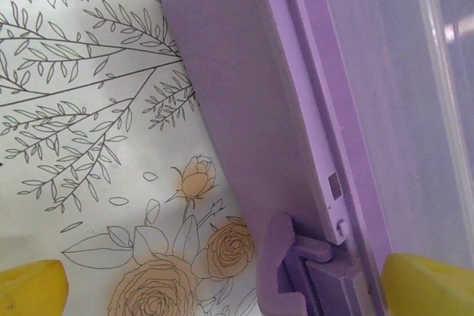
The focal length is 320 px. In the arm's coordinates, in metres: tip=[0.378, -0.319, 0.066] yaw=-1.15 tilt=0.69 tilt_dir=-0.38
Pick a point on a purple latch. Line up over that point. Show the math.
Purple latch: at (292, 282)
Going straight down, the gripper lands at: (223, 272)
Gap right in the image ≈ 0.019 m
Gap up in the image ≈ -0.004 m
Image right, in the arm's axes = (cos(yaw), sin(yaw)) = (cos(-1.15), sin(-1.15)) = (0.408, -0.913)
Image up, in the arm's axes = (-sin(yaw), cos(yaw)) = (0.913, 0.408)
Move = gap right × image right + gap up × image up = 0.019 × (0.408, -0.913) + (-0.004) × (0.913, 0.408) = (0.004, -0.019) m
Target = tip + move = (0.378, -0.319) + (0.004, -0.019) = (0.382, -0.338) m
Length of the move = √(0.004² + (-0.019)²) = 0.019 m
Lined up before the move (within 0.02 m)? 0.019 < 0.02, so yes
